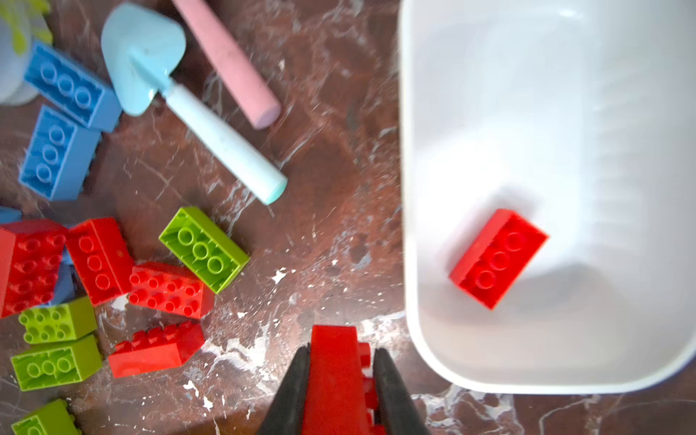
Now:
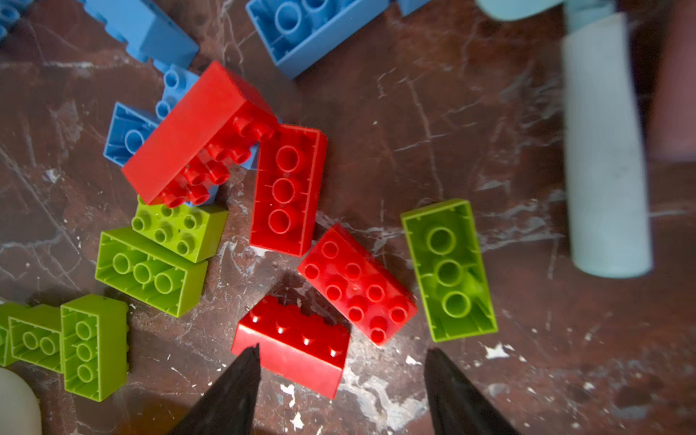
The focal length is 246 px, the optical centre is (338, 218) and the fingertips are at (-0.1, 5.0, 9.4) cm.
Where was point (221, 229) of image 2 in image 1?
[91, 309]
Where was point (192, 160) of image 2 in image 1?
[10, 279]
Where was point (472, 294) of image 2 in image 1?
[221, 254]
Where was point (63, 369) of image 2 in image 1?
out of view
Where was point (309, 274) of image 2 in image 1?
[134, 300]
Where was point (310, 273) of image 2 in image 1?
[134, 300]
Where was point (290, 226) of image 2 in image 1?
[110, 280]
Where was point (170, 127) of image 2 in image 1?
out of view
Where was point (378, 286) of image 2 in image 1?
[171, 282]
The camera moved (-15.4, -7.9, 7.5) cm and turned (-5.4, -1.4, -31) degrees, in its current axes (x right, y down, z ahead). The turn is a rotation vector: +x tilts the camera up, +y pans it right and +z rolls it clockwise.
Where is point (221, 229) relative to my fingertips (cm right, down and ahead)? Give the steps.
Match in image 1: (91, 309)
Lens distortion: small
Without the rotation = (91, 309) rotated by (5.4, 1.4, 31) degrees = (98, 150)
Disparity in x = 98 - 221 = -123 px
Pixels from centre = 98 - 338 = -240 px
Depth = (focal length * move right - pixels from centre * move ahead) / disparity = (246 * (-15.4) - (-240) * 7.5) / (-123) = (-3788.4 - (-1800)) / (-123) = -1988.4 / (-123) = 16.2 cm
Right of the camera = (x - centre x) * depth / focal length = (221 - 338) * 16.2 / 246 = -7.7 cm
Down from the camera = (y - centre y) * depth / focal length = (229 - 218) * 16.2 / 246 = 0.7 cm
From the fingertips = (right, down, depth) - fingertips = (-7.7, 0.7, 16.2) - (-0.1, 5.0, 9.4) = (-7.6, -4.3, 6.8) cm
Between the fingers? no
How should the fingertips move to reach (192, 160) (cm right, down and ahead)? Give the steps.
Match in image 1: (10, 279)
Lens distortion: small
Without the rotation = (10, 279) rotated by (5.4, 1.4, 31) degrees = (42, 83)
Disparity in x = 42 - 192 = -150 px
Pixels from centre = 42 - 338 = -296 px
Depth = (focal length * move right - pixels from centre * move ahead) / disparity = (246 * (-15.4) - (-296) * 7.5) / (-150) = (-3788.4 - (-2220)) / (-150) = -1568.4 / (-150) = 10.5 cm
Right of the camera ~ -6.2 cm
Down from the camera ~ -2.3 cm
From the fingertips = (right, down, depth) - fingertips = (-6.2, -2.3, 10.5) - (-0.1, 5.0, 9.4) = (-6.1, -7.3, 1.1) cm
Between the fingers? no
